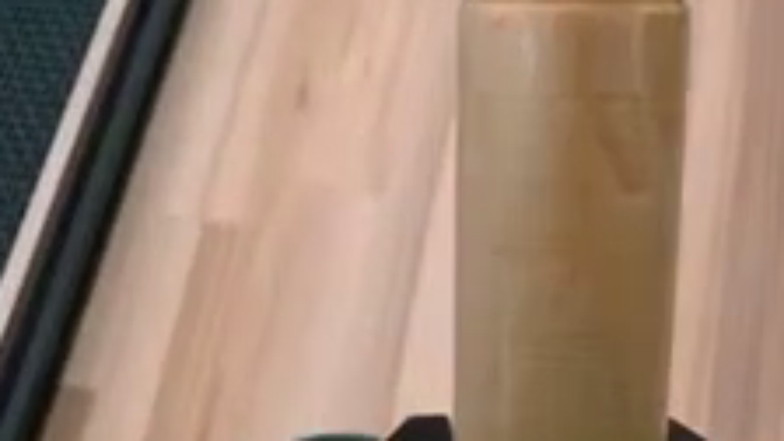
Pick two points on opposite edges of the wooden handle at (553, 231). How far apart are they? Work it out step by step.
Physical span ≈ 1.6 cm
Edges: (458, 229), (675, 234)
Span in pixels = √((675 − 458)² + (234 − 229)²) = 217 px
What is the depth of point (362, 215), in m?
0.459
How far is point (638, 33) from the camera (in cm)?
8.0
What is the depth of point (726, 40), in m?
0.473
